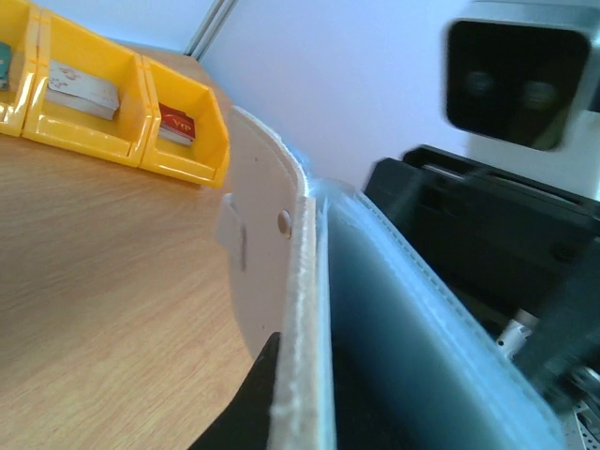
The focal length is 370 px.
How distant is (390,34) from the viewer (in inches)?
26.41

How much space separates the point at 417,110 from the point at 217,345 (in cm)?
54.4

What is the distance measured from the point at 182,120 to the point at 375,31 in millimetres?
394

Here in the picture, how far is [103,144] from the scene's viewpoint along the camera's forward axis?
428 millimetres

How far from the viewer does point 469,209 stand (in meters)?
0.137

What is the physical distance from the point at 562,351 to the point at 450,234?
0.059 m

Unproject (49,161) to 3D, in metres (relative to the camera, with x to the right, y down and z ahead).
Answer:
(-0.276, -0.067, 0.405)

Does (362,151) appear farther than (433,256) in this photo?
Yes

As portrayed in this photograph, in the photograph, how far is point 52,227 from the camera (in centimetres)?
36.0

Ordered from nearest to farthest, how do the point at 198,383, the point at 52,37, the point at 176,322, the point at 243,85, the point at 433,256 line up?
the point at 433,256
the point at 198,383
the point at 176,322
the point at 52,37
the point at 243,85

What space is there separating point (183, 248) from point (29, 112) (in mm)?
213

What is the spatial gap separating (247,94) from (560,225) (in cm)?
78.6

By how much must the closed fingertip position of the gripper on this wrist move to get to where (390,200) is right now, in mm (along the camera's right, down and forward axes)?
(34, -42, 42)

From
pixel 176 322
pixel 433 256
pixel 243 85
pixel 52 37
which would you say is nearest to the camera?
pixel 433 256

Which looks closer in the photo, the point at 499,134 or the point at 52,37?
the point at 499,134

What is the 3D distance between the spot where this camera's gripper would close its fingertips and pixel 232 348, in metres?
0.341

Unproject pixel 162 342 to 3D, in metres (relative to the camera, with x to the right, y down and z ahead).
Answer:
(-0.133, 0.119, 0.361)

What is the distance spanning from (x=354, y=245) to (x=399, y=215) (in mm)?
60

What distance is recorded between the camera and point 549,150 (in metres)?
0.120

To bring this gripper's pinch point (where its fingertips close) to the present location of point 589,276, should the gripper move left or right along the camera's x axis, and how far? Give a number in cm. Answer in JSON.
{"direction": "right", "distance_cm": 8.2}

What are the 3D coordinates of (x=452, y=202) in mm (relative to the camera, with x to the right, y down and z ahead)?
(60, -8, 140)

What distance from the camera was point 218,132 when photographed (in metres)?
0.551

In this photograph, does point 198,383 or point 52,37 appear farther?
point 52,37

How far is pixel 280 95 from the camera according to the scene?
0.789 m

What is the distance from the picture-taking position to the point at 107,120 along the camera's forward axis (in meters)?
0.505

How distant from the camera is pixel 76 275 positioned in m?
0.347

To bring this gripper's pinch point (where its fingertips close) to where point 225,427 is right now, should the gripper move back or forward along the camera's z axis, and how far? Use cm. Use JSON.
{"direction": "back", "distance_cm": 4.1}
